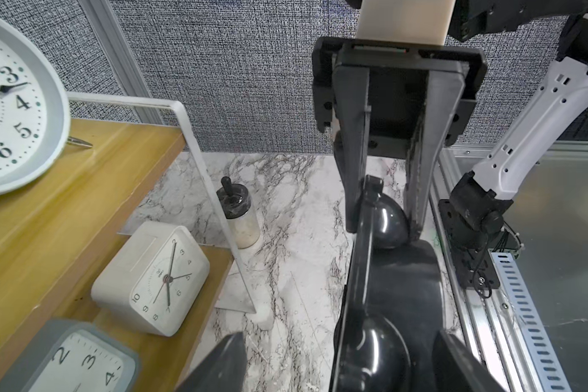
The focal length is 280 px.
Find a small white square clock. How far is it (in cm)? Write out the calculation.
Location: (149, 284)
Opposite edges: (119, 251), (194, 300)
Size in the image = sqrt((194 - 119)^2 + (300 - 251)^2) = 90 px
True size: about 8.7 cm
Depth = focal length * true size / size in the image = 280 * 8.7 / 90 = 27.1 cm
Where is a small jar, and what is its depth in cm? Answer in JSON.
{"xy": [233, 194], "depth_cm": 49.1}
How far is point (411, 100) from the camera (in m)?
0.165
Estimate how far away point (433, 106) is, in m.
0.143
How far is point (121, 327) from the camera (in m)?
0.280
